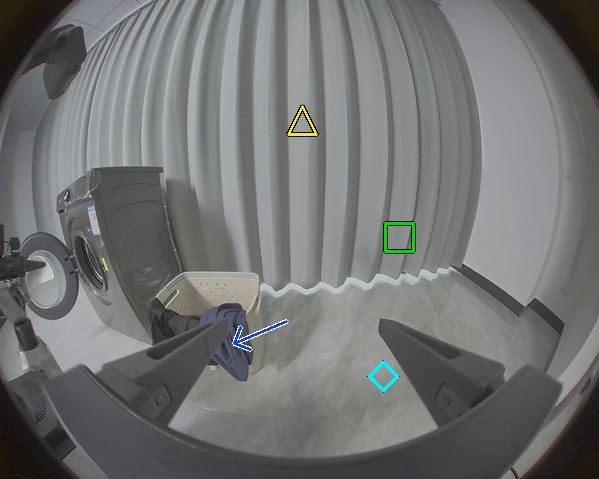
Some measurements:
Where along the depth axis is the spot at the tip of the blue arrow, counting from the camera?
The depth is 37.2 centimeters.
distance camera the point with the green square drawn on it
That's 99.7 centimeters.
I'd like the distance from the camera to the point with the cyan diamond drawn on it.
That's 48.5 centimeters.
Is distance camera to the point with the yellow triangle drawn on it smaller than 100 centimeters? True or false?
True
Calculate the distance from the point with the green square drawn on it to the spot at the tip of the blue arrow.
Close to 109.3 centimeters.
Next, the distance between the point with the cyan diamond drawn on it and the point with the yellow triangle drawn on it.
About 125.5 centimeters.
